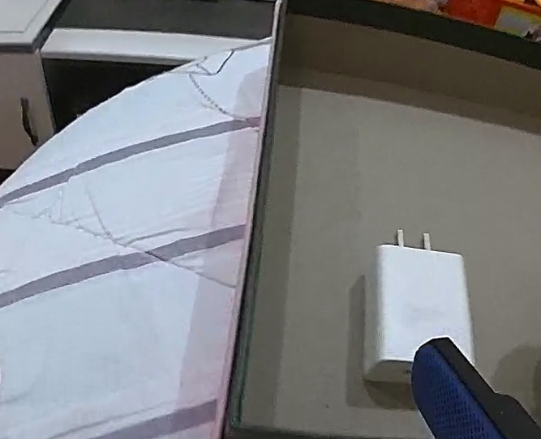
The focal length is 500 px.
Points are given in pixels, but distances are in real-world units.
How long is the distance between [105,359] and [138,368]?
0.043 feet

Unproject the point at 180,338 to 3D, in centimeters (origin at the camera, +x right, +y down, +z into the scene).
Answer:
(-3.4, 4.6, 18.8)

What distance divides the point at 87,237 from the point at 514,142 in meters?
0.26

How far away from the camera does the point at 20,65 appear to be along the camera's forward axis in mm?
801

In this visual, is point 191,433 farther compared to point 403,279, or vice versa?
point 403,279

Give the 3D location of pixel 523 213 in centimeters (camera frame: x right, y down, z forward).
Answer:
(14.2, -0.2, 25.4)

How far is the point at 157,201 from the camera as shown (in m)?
0.23

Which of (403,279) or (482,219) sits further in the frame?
(482,219)

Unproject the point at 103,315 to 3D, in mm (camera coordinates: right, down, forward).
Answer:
(-65, 39, 188)

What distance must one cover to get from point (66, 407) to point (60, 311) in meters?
0.04

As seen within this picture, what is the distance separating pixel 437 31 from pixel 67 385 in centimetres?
26.8

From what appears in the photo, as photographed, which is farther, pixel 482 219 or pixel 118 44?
pixel 118 44

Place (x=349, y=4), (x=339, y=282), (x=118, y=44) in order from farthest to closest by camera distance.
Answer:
(x=118, y=44), (x=349, y=4), (x=339, y=282)

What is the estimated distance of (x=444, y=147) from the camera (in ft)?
0.91

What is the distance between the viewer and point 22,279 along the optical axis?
0.624 feet

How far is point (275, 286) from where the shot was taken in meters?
0.21

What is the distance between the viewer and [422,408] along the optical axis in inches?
4.22

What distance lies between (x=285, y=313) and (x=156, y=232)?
0.07 m

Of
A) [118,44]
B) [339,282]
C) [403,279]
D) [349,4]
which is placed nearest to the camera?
[403,279]

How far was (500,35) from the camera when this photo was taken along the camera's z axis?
0.27 m

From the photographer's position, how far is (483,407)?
0.09 meters

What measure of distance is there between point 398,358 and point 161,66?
771 mm

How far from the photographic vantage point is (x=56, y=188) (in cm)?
22.4
